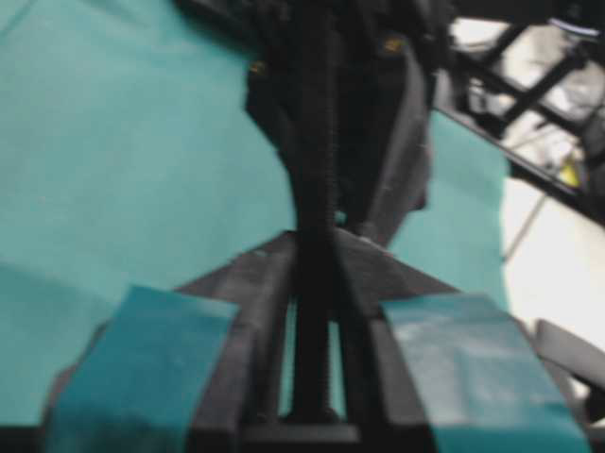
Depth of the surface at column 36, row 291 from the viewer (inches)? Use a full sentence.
In this image, the depth of the surface at column 36, row 291 is roughly 12.8 in.
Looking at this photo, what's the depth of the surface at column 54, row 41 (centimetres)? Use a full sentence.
The surface at column 54, row 41 is at a depth of 44.4 cm.
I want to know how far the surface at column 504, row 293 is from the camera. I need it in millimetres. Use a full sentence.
The estimated depth of the surface at column 504, row 293 from the camera is 557 mm.
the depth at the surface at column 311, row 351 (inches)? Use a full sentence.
The camera sees the surface at column 311, row 351 at a depth of 5.8 in.
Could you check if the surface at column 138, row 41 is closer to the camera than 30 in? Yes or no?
yes
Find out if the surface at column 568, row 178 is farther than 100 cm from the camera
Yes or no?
no
